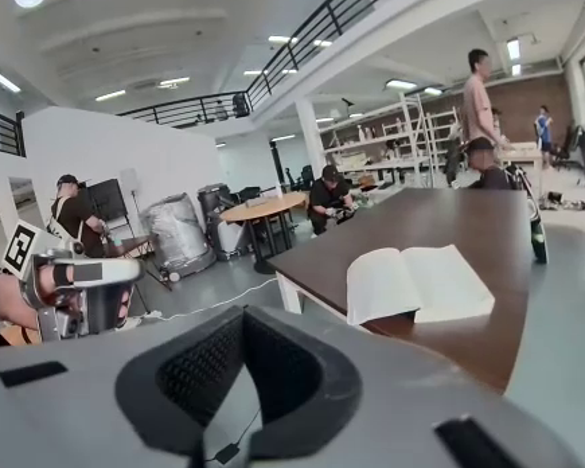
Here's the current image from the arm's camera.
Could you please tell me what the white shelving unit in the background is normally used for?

Storing items.

From where this photo was taken, how far away is the surface at [201, 241] (meters)? Number only.

2.54

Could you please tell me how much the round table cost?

Can't tell from the photo.

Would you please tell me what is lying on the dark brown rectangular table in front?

An open book is lying on the dark brown table.

Is the book @ [418, 281] less than 1.1 meters from the camera? Answer yes or no.

Yes

Which is closer: the surface at [253, 293], the surface at [299, 229]?

surface at [253, 293]

